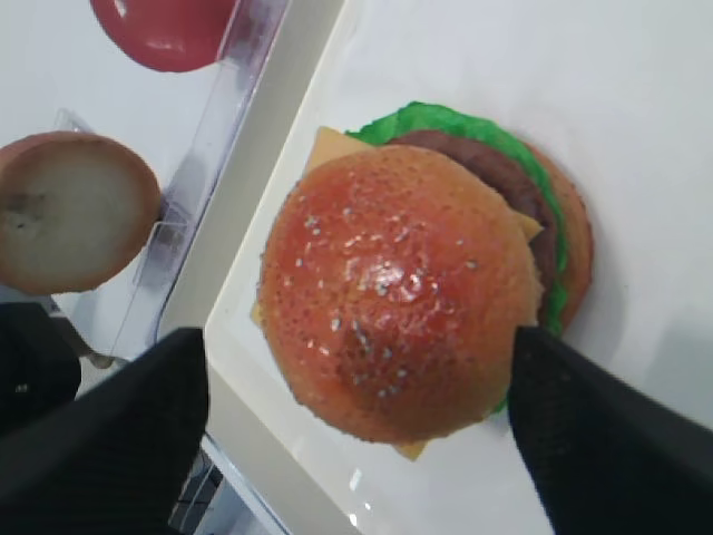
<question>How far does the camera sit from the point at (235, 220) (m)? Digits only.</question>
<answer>0.291</answer>
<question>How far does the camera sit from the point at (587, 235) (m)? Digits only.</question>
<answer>0.186</answer>
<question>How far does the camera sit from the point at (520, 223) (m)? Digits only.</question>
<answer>0.155</answer>
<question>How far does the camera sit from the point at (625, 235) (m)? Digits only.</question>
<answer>0.186</answer>
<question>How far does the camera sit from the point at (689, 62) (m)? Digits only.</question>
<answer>0.175</answer>
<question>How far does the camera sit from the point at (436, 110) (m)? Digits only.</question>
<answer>0.205</answer>
